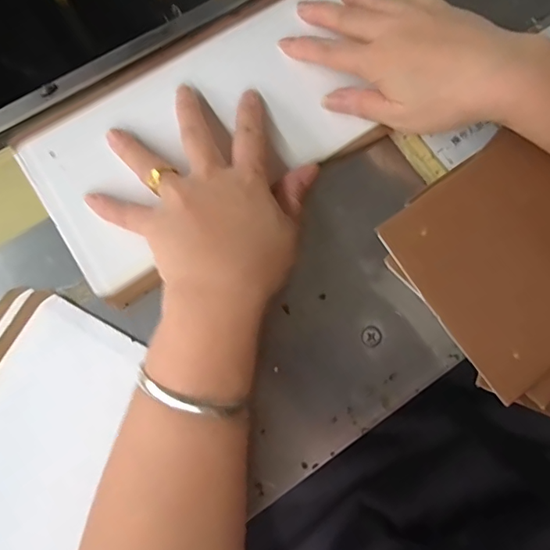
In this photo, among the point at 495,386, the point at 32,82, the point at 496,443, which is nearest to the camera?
the point at 495,386

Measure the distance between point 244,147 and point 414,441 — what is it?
307mm

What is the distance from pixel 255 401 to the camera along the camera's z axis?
1.000ft

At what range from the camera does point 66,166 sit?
1.088 feet

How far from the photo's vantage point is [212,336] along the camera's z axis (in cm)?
24.4

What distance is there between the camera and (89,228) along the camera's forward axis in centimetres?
32.1

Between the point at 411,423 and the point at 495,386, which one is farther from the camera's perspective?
the point at 411,423

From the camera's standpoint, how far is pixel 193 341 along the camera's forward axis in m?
0.244

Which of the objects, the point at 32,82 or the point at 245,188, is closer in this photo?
the point at 245,188

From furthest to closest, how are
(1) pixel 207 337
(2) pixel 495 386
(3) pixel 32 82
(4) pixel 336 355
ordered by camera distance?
(3) pixel 32 82 > (4) pixel 336 355 > (2) pixel 495 386 > (1) pixel 207 337

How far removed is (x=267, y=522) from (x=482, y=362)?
0.305 metres

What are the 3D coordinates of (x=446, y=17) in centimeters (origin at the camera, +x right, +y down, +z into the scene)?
(10.4, -15.6, 28.2)

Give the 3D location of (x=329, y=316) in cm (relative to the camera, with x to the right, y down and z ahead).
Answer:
(3.5, 2.6, 31.4)

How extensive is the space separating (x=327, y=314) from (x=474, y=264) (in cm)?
9.5

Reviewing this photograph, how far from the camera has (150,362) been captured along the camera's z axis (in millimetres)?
249

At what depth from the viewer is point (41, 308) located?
0.312 metres

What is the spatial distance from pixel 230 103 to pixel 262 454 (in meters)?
0.231

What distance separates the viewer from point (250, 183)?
0.935 feet

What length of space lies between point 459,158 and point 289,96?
0.418 ft

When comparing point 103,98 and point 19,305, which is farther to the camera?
point 103,98

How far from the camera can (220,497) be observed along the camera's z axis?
25.2cm

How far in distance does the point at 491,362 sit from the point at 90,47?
1.038 metres

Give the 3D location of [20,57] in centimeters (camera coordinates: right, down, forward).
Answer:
(-48.0, -41.2, 92.0)
